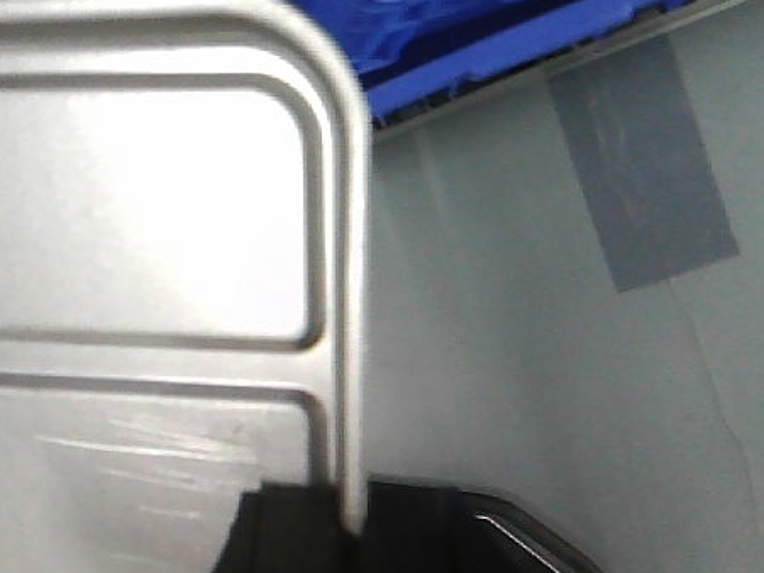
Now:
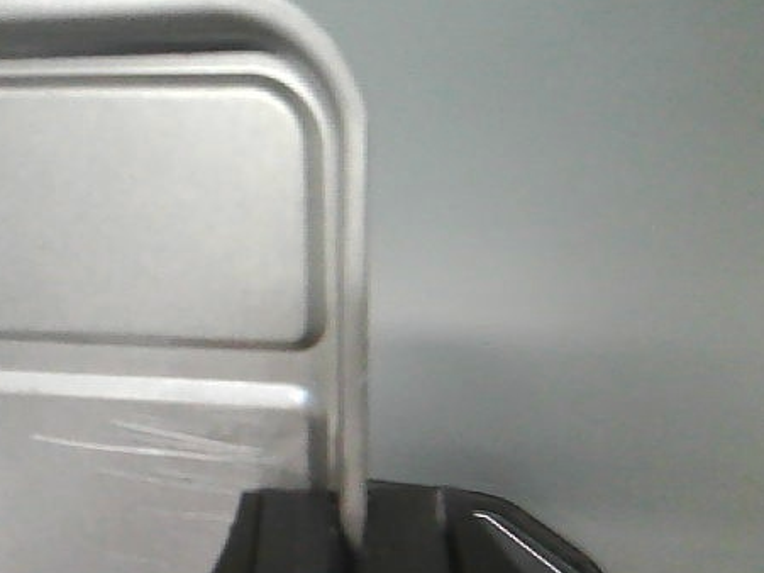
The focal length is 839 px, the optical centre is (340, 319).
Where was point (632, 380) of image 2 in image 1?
[633, 381]
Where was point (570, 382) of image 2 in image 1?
[571, 382]
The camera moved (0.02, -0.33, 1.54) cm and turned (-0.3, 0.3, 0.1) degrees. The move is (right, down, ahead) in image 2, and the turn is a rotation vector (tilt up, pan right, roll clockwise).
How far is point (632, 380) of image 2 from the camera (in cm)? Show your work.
In image 1: (633, 381)
Lens distortion: small
With the camera's turn undone = (633, 381) rotated by (0.3, -0.3, -0.1) degrees = (628, 376)
Shift in x = 628 - 632 = -4 px, too small to triangulate
Estimated depth ~ 91.5 cm
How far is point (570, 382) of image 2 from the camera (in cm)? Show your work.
In image 1: (571, 382)
Lens distortion: small
With the camera's turn undone = (571, 382) rotated by (0.3, -0.3, -0.1) degrees = (566, 377)
Shift in y = 377 - 382 = -5 px, too small to triangulate
Estimated depth ~ 92.0 cm
